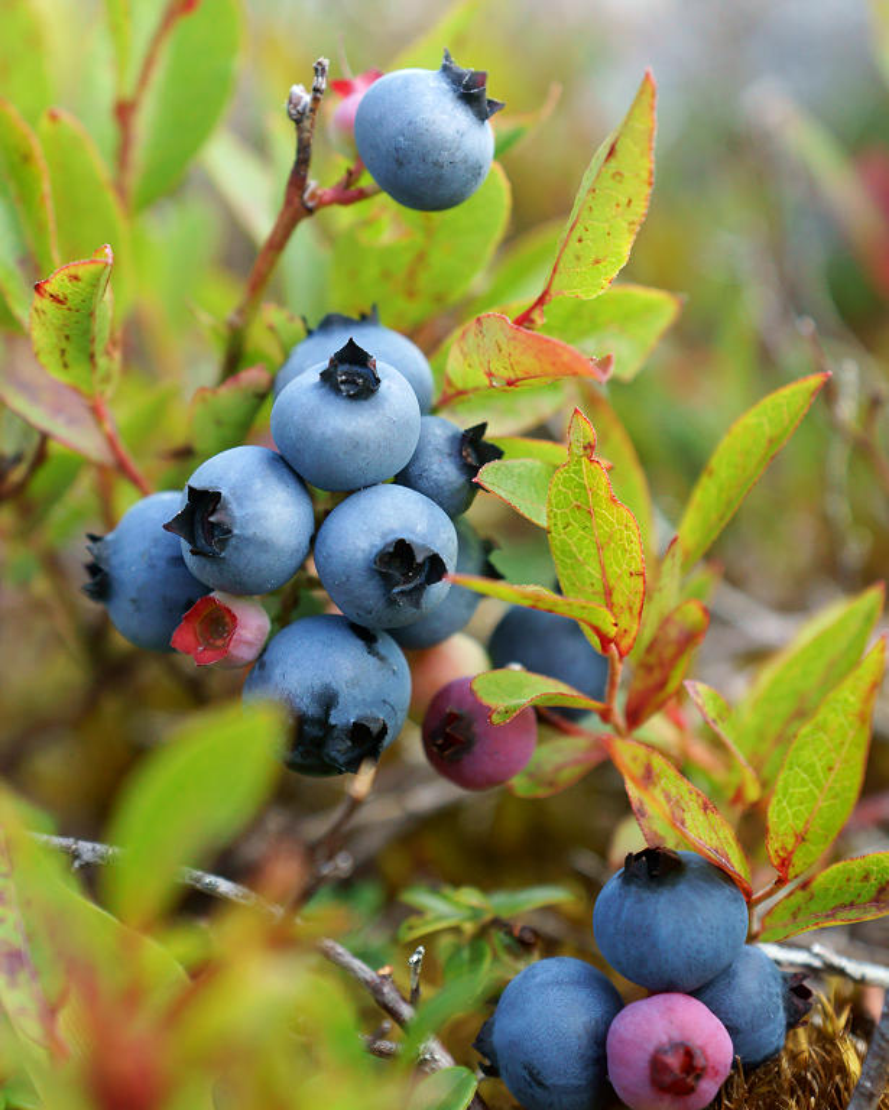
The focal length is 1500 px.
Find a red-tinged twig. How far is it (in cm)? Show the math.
Pixel: (291, 211)
Endpoints: (230, 376), (328, 64)
Size in pixels = sqrt((328 - 230)^2 + (376 - 64)^2) = 327 px
Actual size ≈ 2.3 cm
Depth = focal length * actual size / size in pixels = 1500 * 2.3 / 327 = 10.6 cm
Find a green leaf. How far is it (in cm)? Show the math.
Pixel: (596, 536)
Endpoints: (576, 409), (625, 655)
Size in pixels = sqrt((625 - 576)^2 + (655 - 409)^2) = 251 px
Actual size ≈ 1.6 cm
Depth = focal length * actual size / size in pixels = 1500 * 1.6 / 251 = 9.6 cm
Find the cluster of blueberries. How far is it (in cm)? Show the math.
Pixel: (661, 1028)
Endpoints: (502, 1077), (745, 944)
Size in pixels = sqrt((745 - 502)^2 + (1077 - 944)^2) = 277 px
Actual size ≈ 1.7 cm
Depth = focal length * actual size / size in pixels = 1500 * 1.7 / 277 = 9.2 cm
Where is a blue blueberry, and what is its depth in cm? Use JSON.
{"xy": [334, 691], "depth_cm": 9.2}
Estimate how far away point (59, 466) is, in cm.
12.9
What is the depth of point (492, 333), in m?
0.095
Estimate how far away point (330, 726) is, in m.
0.092
